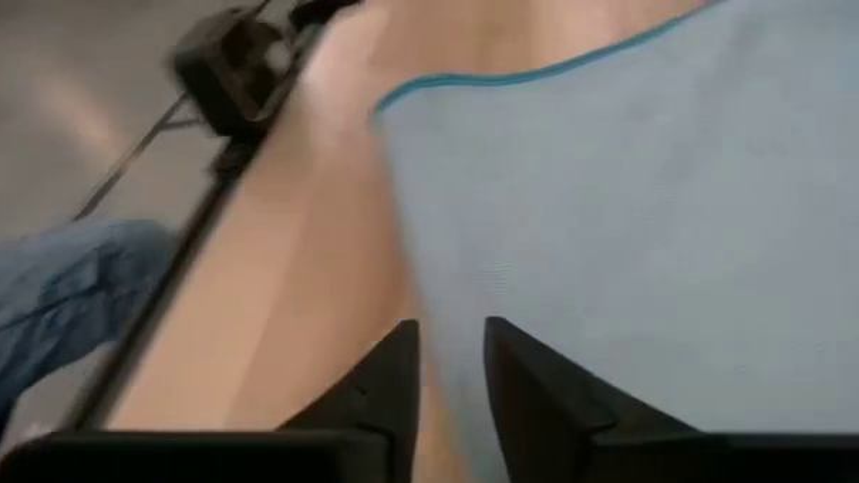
In the wrist view, how should the gripper be shifted to sit in line with the light blue towel seen at [626, 182]? Use metres. right by 0.065 and up by 0.025
How far must I push the gripper forward so the fingertips line up with the light blue towel seen at [626, 182]? Use metres. 0.060
